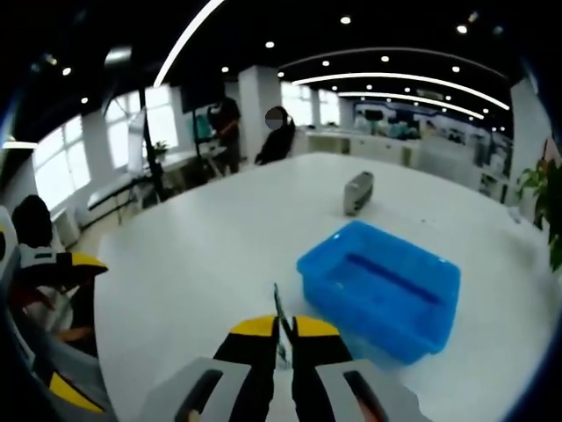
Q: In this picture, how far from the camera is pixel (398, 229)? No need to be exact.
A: From where the picture was taken, pixel (398, 229) is about 32 cm away.
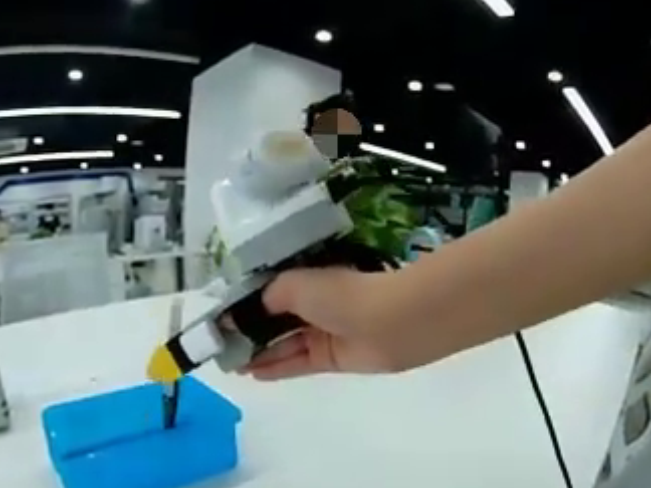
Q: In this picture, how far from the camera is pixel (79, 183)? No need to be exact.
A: From where the picture was taken, pixel (79, 183) is about 501 cm away.
